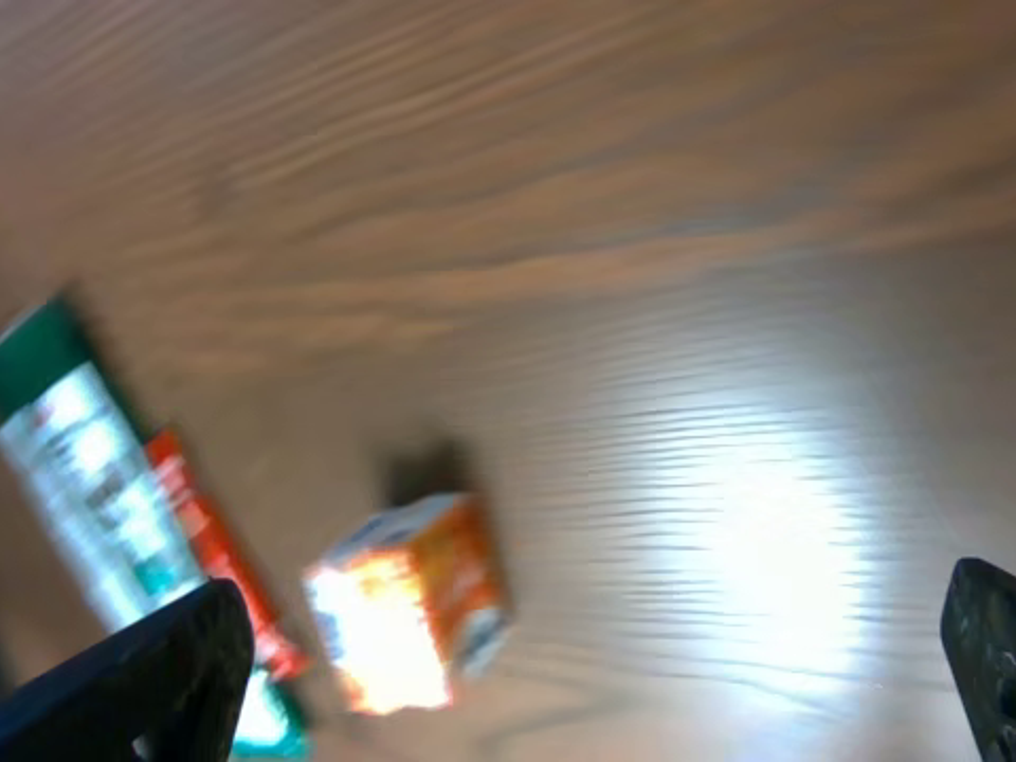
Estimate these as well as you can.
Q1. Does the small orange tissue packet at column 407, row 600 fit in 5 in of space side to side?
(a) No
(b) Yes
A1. (b) Yes

